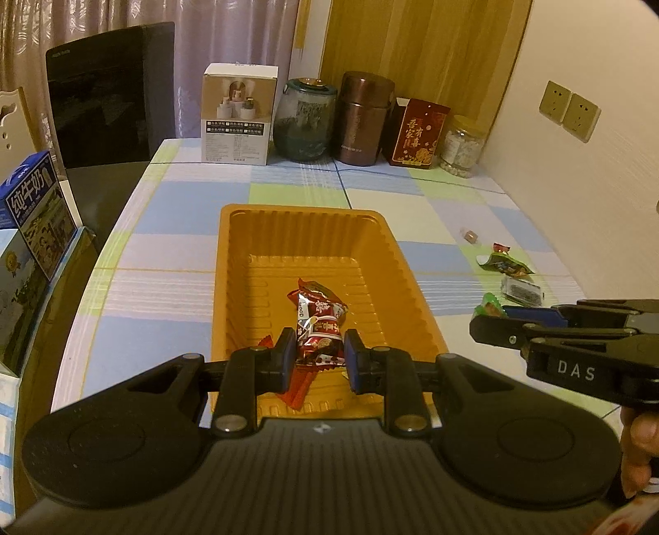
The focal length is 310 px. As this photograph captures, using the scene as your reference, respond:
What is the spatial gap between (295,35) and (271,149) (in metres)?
0.532

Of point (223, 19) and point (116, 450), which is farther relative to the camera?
point (223, 19)

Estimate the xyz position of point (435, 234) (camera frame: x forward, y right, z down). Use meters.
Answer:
(0.508, 0.199, -0.045)

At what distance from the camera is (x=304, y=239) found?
1.334 ft

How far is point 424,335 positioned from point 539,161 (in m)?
0.601

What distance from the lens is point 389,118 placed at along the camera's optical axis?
63.7 cm

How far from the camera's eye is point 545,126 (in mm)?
535

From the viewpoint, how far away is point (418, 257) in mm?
456

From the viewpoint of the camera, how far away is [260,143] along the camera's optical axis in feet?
1.797

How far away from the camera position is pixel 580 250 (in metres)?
0.477

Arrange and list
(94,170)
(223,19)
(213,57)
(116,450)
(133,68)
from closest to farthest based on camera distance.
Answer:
(116,450), (133,68), (94,170), (223,19), (213,57)

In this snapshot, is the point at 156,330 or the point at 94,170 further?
the point at 94,170

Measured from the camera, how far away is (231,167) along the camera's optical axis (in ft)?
1.840

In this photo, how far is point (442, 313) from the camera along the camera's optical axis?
1.255 feet

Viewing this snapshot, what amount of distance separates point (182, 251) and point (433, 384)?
1.231 ft

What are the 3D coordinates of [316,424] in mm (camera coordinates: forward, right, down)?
(60, -1, 36)

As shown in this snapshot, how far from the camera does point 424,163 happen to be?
0.679 m

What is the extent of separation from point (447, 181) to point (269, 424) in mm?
722

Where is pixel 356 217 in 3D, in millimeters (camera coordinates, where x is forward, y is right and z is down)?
(407, 48, -57)

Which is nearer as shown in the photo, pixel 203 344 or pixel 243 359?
pixel 243 359

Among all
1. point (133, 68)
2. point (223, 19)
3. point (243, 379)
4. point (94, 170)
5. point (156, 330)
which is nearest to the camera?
point (243, 379)

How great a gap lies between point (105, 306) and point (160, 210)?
0.193 metres

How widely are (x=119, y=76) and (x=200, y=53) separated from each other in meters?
0.806
